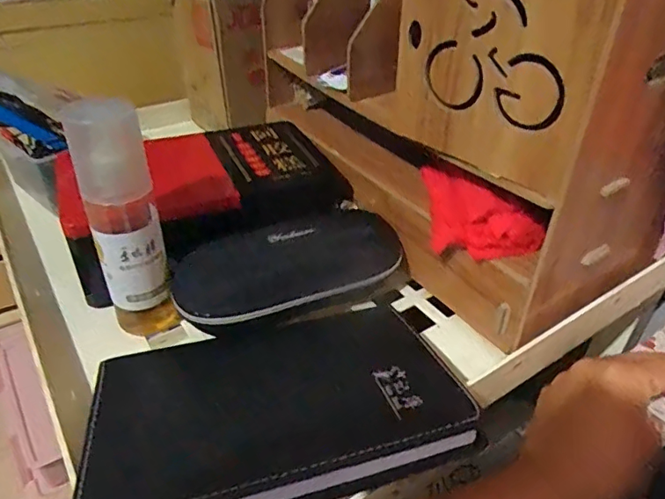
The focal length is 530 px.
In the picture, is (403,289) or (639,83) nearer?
(639,83)

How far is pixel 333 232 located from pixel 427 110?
4.10 inches

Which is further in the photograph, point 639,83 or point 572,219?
point 572,219

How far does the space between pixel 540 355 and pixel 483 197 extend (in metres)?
0.109

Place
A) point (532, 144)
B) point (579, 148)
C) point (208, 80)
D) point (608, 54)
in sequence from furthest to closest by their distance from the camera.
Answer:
point (208, 80)
point (532, 144)
point (579, 148)
point (608, 54)

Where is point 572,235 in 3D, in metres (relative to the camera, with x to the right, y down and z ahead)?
(0.139, -0.008, 0.306)

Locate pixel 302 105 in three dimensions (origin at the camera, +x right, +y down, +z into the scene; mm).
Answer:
(-29, -138, 509)

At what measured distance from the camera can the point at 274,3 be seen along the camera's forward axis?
1.598 ft

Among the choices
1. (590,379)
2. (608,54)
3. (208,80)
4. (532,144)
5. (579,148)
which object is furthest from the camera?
(208,80)

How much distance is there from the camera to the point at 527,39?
263 millimetres

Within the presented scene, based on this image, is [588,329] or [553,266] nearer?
[553,266]

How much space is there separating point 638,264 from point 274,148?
0.288 meters

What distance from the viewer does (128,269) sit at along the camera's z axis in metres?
0.327

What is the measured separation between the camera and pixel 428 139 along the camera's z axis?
1.112 ft

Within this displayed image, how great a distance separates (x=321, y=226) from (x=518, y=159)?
13.8 cm

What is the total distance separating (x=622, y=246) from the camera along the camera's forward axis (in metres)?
0.349

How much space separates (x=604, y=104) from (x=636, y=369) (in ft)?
0.558

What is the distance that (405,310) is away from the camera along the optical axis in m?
0.392

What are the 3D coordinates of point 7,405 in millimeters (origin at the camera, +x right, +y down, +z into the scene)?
(-686, 329, 1115)

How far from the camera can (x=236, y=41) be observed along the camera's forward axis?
522mm

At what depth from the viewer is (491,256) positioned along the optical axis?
332mm

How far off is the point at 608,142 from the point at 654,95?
0.121 ft

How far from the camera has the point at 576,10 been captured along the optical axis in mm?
240
